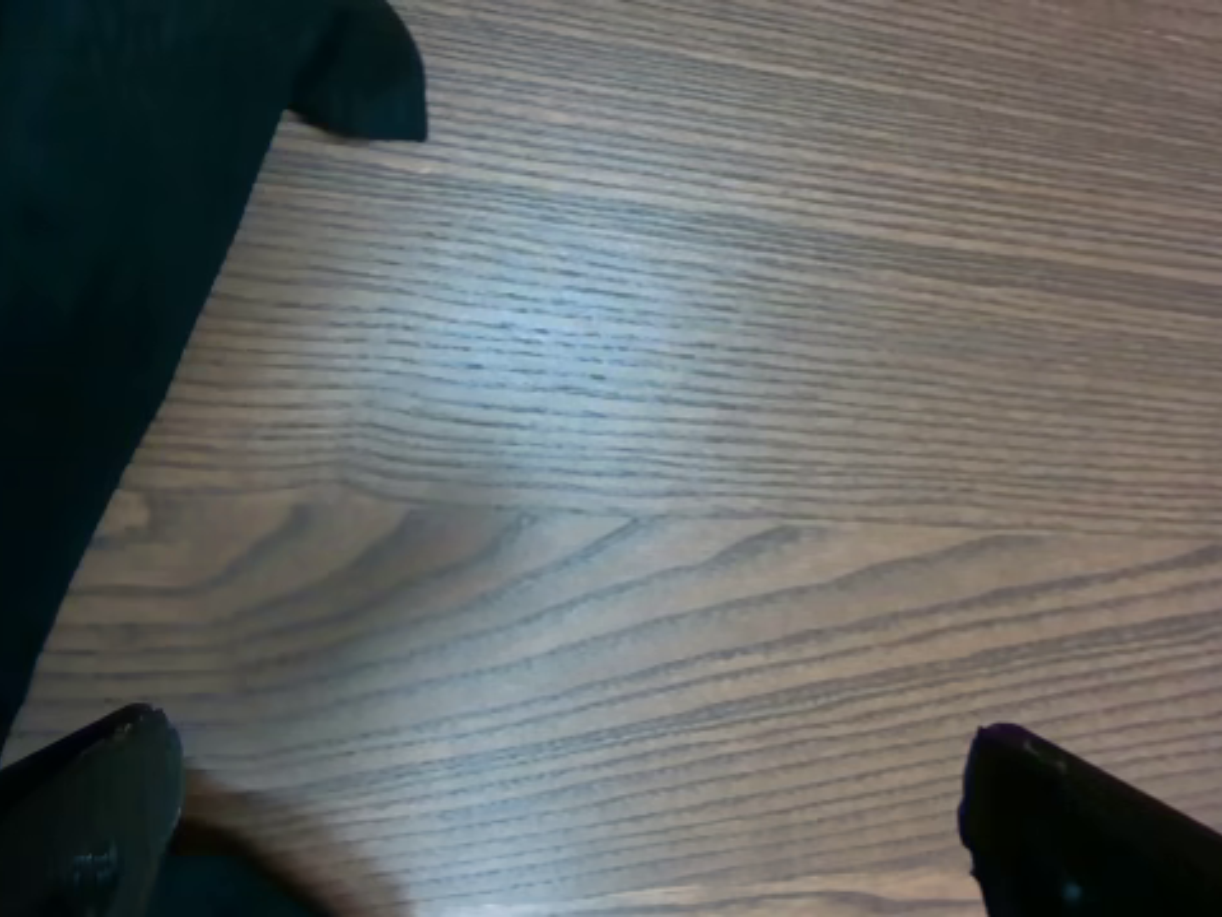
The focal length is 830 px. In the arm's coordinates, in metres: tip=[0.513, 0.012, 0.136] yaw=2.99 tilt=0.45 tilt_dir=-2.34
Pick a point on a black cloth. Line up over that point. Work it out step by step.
Black cloth: at (16, 141)
Going straight down, the gripper lands at: (436, 535)
Gap right in the picture ~ -0.095 m
Gap up in the picture ~ 0.096 m
Picture right, in the arm's axes = (cos(yaw), sin(yaw)) = (cos(2.99), sin(2.99)) = (-0.989, 0.151)
Picture up, in the arm's axes = (-sin(yaw), cos(yaw)) = (-0.151, -0.989)
Move = gap right * picture right + gap up * picture up = -0.095 * (-0.989, 0.151) + 0.096 * (-0.151, -0.989) = (0.079, -0.109) m
New position = tip + move = (0.513, 0.012) + (0.079, -0.109) = (0.592, -0.097) m
Length of the move = sqrt(0.079**2 + (-0.109)**2) = 0.135 m
Lined up before moving (within 0.02 m)? 0.135 >= 0.02, so no
